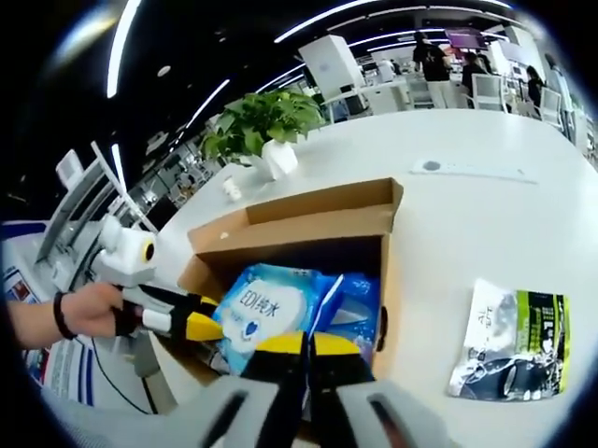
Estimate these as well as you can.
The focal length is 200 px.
Question: How far is the point at column 438, row 235 from me, looking through this camera, in inches?
Answer: 8.6 inches

Question: Is it the point at column 170, row 176 or the point at column 322, row 74 that's farther from the camera?
Answer: The point at column 170, row 176

Question: How far into the scene is the point at column 462, row 233, counting from the camera, in inches?
Answer: 7.9 inches

Question: Which of these two is further from the camera: the point at column 184, row 229, the point at column 374, row 245?
Answer: The point at column 184, row 229

Question: Tell me the distance from the camera to the point at column 419, row 163. In inches, please.
Answer: 13.7 inches

